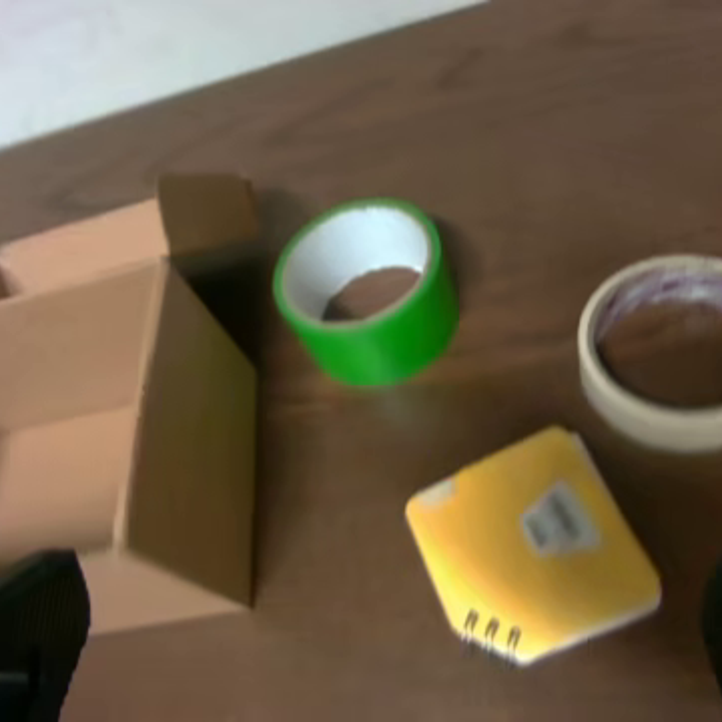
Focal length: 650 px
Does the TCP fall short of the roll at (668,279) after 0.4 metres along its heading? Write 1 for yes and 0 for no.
0
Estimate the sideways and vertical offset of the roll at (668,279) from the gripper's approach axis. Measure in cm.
right by 13.3 centimetres, then down by 2.4 centimetres
